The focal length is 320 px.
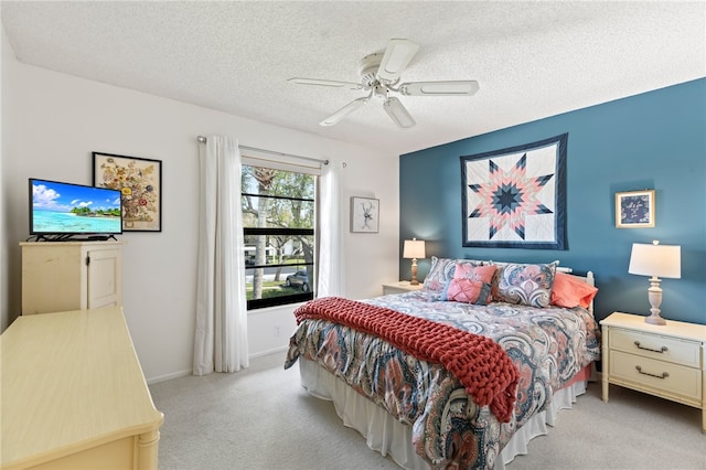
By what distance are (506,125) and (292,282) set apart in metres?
3.03

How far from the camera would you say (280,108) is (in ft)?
10.2

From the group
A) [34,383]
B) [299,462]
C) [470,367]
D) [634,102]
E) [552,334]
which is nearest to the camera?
[34,383]

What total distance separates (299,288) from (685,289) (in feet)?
11.8

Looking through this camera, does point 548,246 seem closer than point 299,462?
No

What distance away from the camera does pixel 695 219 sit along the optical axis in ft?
8.25

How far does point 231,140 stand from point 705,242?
4.08 m

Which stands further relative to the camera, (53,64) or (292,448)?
(53,64)

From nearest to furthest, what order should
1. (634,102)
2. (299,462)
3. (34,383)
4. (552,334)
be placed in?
(34,383)
(299,462)
(552,334)
(634,102)

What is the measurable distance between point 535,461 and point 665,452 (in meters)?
0.81

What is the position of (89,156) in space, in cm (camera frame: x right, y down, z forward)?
(-208, -62, 256)

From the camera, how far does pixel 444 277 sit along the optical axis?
3424 millimetres

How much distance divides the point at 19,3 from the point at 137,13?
59cm

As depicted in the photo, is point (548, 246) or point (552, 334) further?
point (548, 246)

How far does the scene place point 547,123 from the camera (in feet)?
10.9

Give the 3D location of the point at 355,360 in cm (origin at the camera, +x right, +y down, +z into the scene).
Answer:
(2, 82, 212)

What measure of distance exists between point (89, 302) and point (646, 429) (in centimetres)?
368

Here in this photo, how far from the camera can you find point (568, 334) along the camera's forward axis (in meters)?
2.38

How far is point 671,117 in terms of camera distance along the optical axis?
8.56 feet

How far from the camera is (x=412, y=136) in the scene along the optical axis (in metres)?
3.95

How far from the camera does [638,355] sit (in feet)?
7.84

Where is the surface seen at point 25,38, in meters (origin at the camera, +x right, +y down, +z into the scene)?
(-2.03, -1.22, 2.01)

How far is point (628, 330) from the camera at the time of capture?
2.44 meters
